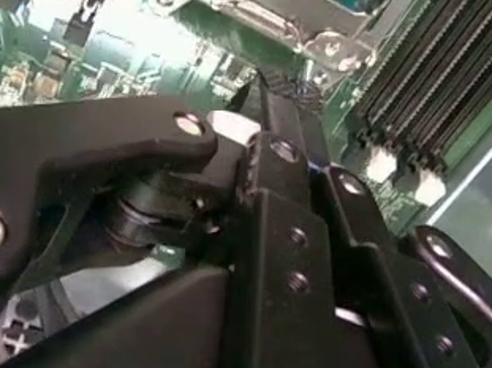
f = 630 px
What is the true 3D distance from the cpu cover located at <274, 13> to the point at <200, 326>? 129 mm
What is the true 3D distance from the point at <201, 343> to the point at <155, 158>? 37 mm
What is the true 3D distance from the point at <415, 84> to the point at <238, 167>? 105 mm
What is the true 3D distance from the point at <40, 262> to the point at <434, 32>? 148 mm
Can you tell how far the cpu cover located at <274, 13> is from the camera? 186 mm
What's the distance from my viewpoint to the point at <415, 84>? 205 mm
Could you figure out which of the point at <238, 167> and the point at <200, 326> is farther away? the point at <238, 167>
